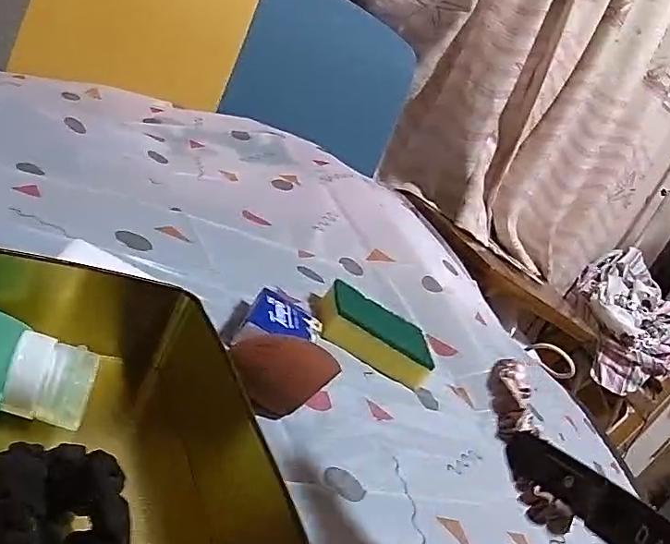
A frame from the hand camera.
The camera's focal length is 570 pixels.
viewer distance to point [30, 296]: 24.2 cm
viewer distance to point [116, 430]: 23.7 cm
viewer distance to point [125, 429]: 24.1 cm
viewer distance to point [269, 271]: 52.5 cm
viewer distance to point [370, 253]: 70.6 cm
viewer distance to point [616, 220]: 181.6 cm
